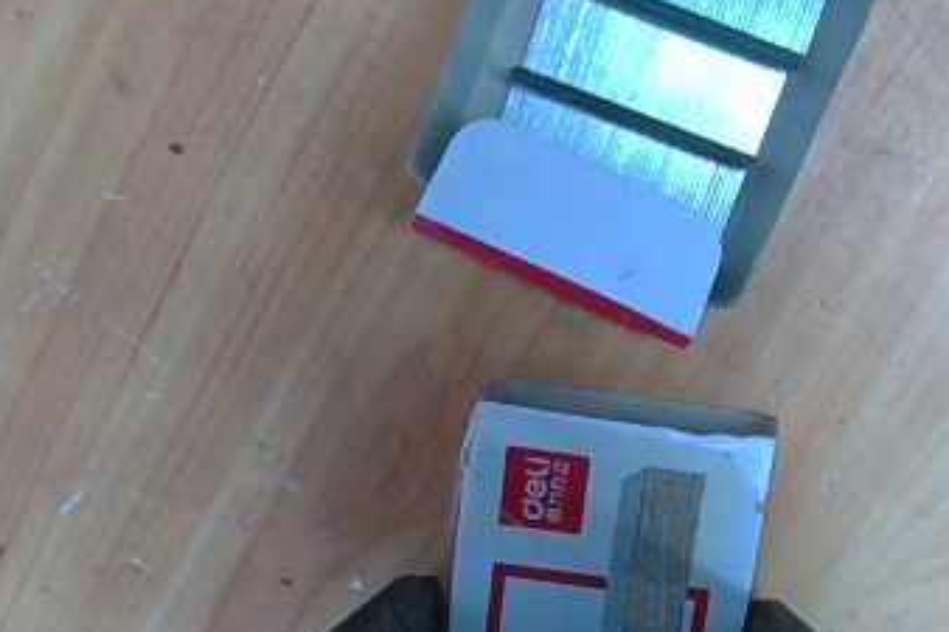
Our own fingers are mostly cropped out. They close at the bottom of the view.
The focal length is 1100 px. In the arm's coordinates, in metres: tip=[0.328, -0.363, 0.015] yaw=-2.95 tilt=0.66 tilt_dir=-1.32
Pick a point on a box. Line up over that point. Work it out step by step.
Box: pixel (613, 509)
Where the gripper would land: (584, 615)
Offset right in the picture ≈ 0.005 m
Offset up in the picture ≈ 0.018 m
Picture right, in the arm's axes = (cos(yaw), sin(yaw)) = (cos(-2.95), sin(-2.95)) = (-0.982, -0.190)
Picture up, in the arm's axes = (-sin(yaw), cos(yaw)) = (0.190, -0.982)
Move = offset right · picture right + offset up · picture up = 0.005 · (-0.982, -0.190) + 0.018 · (0.190, -0.982) = (-0.001, -0.019) m
New position = tip + move = (0.328, -0.363) + (-0.001, -0.019) = (0.327, -0.382) m
Distance to move = √((-0.001)² + (-0.019)²) = 0.019 m
Already lined up (within 0.02 m)? 0.019 < 0.02, so yes
